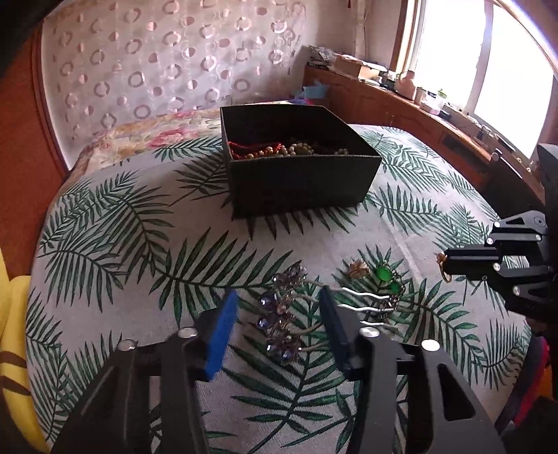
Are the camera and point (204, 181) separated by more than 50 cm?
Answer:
no
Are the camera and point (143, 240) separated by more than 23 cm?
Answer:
no
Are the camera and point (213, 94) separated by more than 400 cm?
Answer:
no
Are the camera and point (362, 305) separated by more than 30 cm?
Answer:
no
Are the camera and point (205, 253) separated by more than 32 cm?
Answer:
no
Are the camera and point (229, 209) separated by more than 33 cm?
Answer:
no
